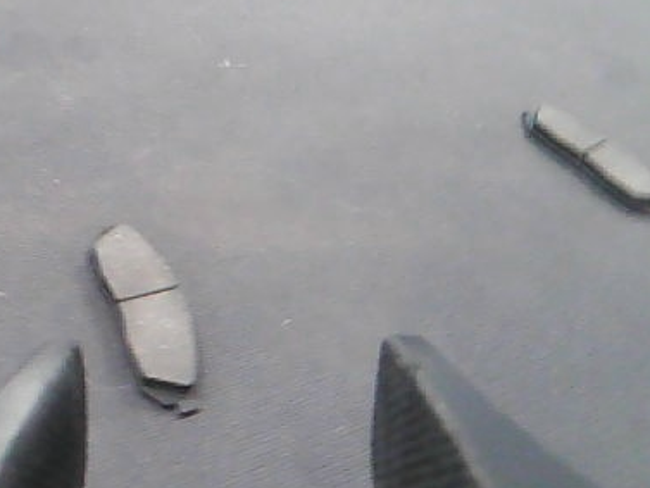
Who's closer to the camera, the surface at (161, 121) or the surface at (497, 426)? surface at (497, 426)
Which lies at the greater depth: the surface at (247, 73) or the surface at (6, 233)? surface at (247, 73)
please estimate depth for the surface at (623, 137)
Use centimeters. 62.6
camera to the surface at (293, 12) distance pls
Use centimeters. 64.6
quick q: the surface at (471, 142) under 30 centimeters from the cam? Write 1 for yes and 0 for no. 0
